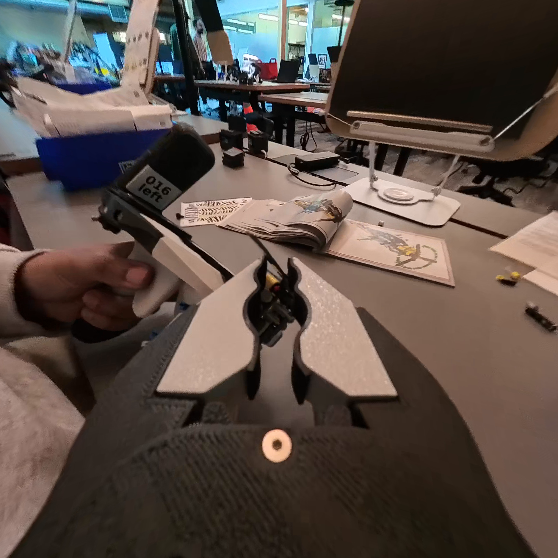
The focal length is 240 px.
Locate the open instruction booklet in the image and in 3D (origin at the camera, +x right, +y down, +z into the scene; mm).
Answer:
(347, 235), at (117, -73, 406)

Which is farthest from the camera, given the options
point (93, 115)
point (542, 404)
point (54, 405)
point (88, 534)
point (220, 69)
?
point (220, 69)

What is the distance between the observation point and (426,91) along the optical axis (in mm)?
371

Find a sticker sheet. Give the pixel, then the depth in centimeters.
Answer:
(215, 209), 47.4 centimeters

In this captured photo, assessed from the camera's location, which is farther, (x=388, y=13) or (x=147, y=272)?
(x=388, y=13)

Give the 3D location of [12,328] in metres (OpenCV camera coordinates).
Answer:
(-0.223, 0.042, 0.200)

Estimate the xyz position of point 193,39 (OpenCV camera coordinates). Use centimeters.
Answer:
(-112.6, -315.6, 317.6)

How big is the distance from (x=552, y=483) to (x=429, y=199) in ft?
1.61

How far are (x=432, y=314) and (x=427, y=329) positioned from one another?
0.084 feet

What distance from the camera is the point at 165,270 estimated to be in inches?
6.52

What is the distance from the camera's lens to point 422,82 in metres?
0.37

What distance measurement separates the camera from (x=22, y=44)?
11.295 ft

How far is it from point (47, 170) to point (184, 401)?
64.7 cm

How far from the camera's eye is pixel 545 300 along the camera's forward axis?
0.30 metres

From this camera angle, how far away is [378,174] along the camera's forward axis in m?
0.66

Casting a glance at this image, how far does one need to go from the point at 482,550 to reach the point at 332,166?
77.6 cm

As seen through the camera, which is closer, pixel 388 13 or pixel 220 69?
pixel 388 13

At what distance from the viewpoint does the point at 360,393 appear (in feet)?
0.21

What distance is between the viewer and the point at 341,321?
0.09m
